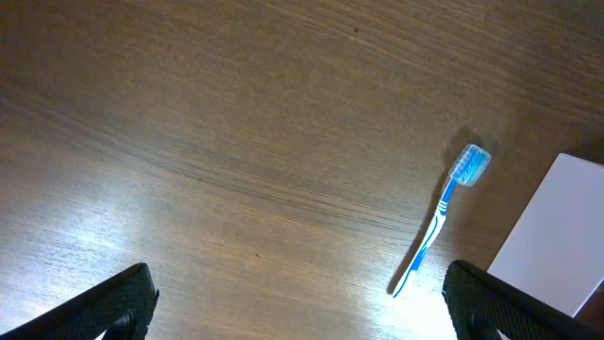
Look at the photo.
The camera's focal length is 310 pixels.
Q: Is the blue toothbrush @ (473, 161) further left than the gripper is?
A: Nope.
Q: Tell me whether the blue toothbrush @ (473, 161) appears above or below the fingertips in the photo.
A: Above.
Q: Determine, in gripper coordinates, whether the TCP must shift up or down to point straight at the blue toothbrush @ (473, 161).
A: Down.
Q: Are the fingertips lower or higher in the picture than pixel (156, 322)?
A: Higher.
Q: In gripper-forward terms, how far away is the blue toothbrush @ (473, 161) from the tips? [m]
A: 0.181 m.
